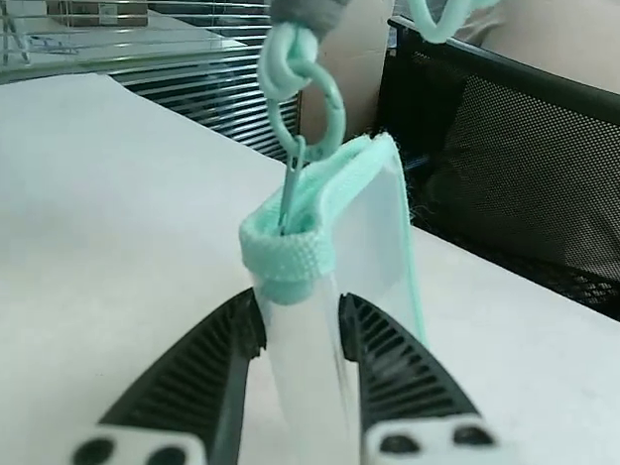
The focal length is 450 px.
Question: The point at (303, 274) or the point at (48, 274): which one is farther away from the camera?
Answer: The point at (48, 274)

